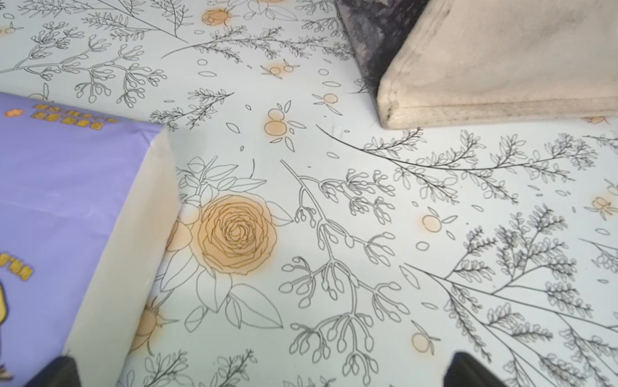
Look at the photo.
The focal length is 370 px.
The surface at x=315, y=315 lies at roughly 16.8 cm from the camera.
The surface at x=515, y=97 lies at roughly 23.9 cm from the camera.
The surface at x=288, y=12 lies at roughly 27.7 cm from the camera.
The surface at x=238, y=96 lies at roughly 22.5 cm from the camera.
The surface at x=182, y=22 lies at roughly 25.3 cm from the camera.
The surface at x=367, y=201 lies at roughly 20.1 cm from the camera.
